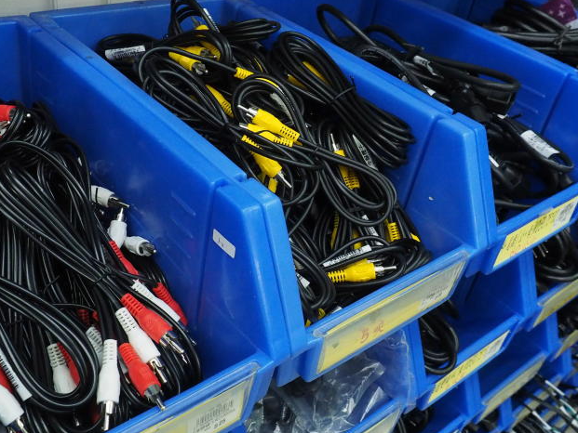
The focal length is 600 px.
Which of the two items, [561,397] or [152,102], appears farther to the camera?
[561,397]

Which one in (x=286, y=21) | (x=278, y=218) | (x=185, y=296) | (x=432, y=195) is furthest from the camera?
(x=286, y=21)

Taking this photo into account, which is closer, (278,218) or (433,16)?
(278,218)

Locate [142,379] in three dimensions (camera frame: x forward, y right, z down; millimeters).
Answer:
(451, -112, 125)

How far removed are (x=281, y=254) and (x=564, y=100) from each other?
596mm

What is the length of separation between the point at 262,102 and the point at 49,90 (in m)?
0.26

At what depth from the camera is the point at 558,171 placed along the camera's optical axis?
0.84 metres

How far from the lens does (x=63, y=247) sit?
20.8 inches

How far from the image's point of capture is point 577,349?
154 cm

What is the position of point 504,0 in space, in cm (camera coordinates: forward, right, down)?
(121, 43, -43)

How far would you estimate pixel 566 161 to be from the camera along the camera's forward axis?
33.2 inches

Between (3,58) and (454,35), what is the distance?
0.69 m

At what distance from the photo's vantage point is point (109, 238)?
0.59 m

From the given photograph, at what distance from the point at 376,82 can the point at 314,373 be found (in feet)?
1.27

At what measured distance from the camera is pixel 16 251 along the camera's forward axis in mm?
533

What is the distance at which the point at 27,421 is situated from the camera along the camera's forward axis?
44 centimetres

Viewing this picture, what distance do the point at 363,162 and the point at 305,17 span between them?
17.1 inches

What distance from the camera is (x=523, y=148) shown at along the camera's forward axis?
2.82 ft

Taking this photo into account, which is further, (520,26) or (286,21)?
(520,26)

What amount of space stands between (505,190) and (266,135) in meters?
0.38

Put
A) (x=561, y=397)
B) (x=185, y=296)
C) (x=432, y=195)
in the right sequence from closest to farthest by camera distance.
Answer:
(x=185, y=296) < (x=432, y=195) < (x=561, y=397)

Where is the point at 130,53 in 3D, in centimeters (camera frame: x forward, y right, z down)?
(77, -21, -21)

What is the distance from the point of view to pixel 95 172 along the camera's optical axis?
2.22ft
